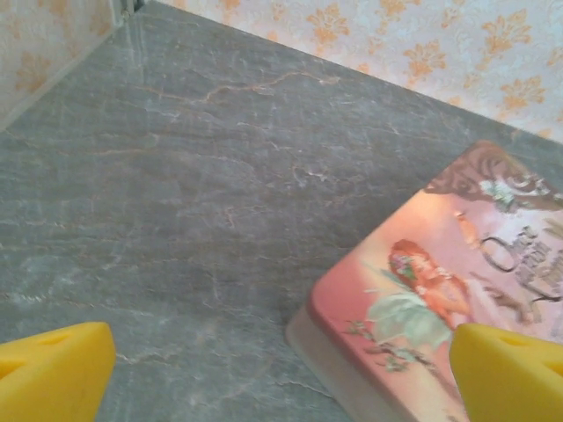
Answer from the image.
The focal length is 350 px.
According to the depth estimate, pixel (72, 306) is 24.7 cm from the camera.
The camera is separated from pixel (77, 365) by 7.9 cm.
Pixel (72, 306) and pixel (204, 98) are 25.4 cm apart.
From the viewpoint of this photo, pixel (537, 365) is 6.8 cm away.
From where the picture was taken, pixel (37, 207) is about 28.2 cm away.
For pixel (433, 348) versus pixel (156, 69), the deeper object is pixel (156, 69).
